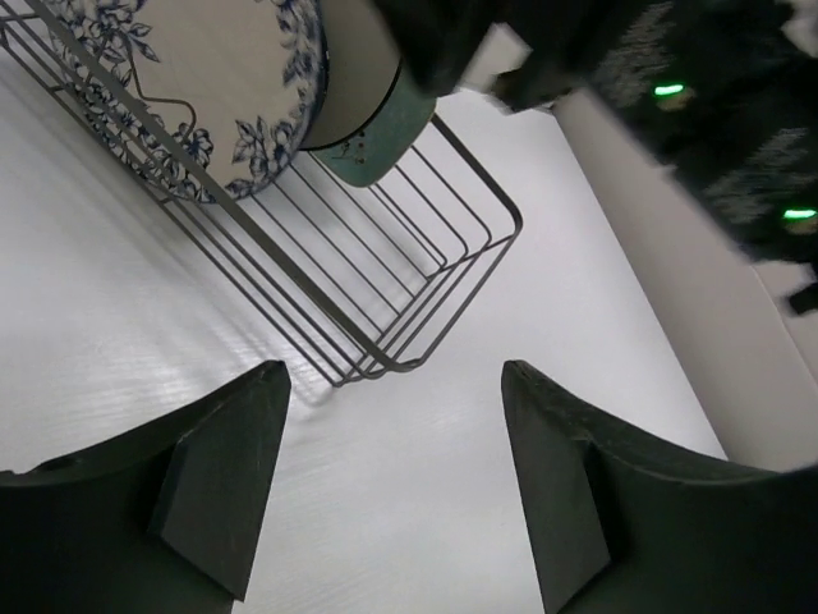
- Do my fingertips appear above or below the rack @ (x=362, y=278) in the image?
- below
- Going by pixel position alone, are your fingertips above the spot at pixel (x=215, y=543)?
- yes
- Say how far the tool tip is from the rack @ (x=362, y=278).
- 33.9 centimeters
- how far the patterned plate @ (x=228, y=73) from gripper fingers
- 29.2 centimeters
